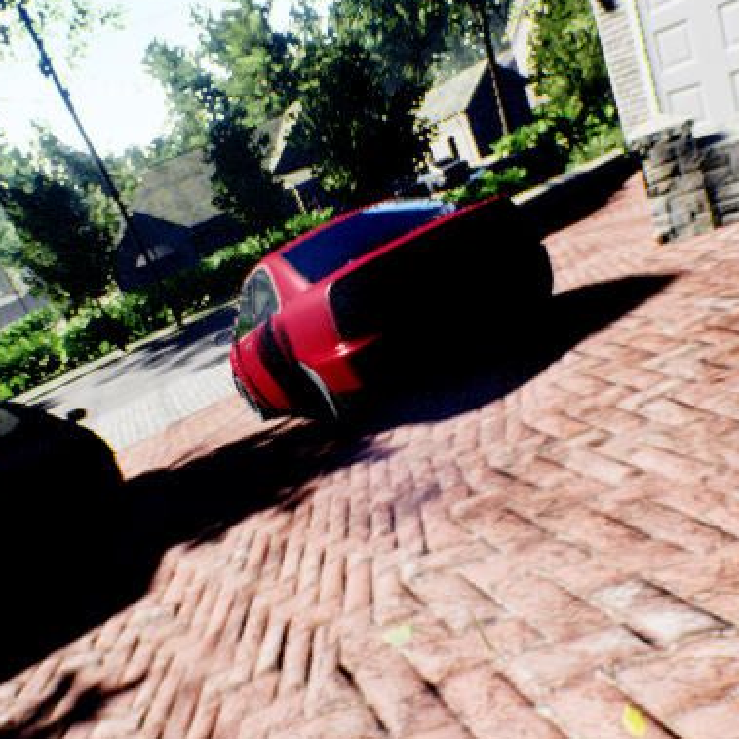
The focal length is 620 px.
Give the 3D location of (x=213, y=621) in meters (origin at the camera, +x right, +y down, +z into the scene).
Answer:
(-0.78, 1.25, 3.06)

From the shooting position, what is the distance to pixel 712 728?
1.56m

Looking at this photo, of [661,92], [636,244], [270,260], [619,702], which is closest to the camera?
[619,702]

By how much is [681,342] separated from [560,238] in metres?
6.08

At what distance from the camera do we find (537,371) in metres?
4.06

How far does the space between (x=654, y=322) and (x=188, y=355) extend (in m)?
16.3

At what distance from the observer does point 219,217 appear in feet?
120

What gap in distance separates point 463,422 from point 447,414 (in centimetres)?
31

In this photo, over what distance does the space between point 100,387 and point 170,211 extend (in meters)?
20.5

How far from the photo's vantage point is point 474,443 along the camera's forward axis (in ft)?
11.3

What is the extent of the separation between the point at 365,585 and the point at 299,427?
349 cm

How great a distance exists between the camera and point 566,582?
2194 mm

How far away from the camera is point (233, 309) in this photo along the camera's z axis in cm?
2417

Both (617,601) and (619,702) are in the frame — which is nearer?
(619,702)

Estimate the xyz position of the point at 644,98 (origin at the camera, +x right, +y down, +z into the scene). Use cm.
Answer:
(463, -458, 1076)

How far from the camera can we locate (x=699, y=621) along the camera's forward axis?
186 cm

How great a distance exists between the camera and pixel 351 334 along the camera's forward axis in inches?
160

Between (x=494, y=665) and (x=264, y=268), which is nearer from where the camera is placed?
(x=494, y=665)

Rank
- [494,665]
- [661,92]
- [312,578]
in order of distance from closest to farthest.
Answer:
[494,665]
[312,578]
[661,92]

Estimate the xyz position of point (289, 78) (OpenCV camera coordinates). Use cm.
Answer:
(-873, -3134, 6742)

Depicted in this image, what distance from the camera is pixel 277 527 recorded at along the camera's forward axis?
3.79 m

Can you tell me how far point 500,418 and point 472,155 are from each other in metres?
43.1

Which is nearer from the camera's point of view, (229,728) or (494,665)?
(494,665)
